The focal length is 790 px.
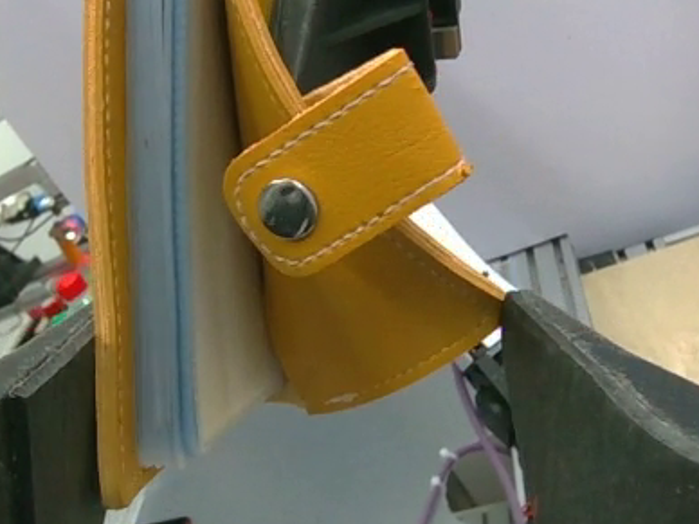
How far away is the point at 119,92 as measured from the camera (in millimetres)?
123

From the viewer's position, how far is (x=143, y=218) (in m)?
0.124

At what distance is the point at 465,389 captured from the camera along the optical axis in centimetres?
59.4

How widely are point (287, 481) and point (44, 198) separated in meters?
0.989

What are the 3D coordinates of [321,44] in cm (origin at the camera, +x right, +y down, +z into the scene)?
(-0.7, -5.4, 19.0)

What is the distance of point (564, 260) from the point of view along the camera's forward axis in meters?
0.834

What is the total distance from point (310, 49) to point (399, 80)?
65 millimetres

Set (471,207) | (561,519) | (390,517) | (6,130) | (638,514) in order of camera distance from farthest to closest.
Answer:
(6,130) > (471,207) > (390,517) > (561,519) > (638,514)

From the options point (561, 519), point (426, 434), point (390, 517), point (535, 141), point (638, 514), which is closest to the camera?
point (638, 514)

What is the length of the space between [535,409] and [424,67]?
0.398 feet

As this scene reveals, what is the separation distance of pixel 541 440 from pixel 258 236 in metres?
0.056

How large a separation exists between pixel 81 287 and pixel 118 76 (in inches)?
58.43

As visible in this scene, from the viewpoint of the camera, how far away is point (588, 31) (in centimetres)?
72.8

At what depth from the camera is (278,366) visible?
0.529 ft

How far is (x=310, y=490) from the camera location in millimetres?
754

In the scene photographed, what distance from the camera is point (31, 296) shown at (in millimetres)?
1601

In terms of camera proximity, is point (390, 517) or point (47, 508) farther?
point (390, 517)

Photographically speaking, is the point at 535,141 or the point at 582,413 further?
the point at 535,141

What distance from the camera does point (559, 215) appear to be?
85.0 centimetres

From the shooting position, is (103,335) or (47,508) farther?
(103,335)

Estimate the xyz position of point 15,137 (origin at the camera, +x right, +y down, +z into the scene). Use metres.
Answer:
(-0.490, -0.182, 1.120)

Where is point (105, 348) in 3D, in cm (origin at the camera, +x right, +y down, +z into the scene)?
(-3.8, 1.3, 12.1)

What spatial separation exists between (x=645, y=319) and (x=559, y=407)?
0.651 metres
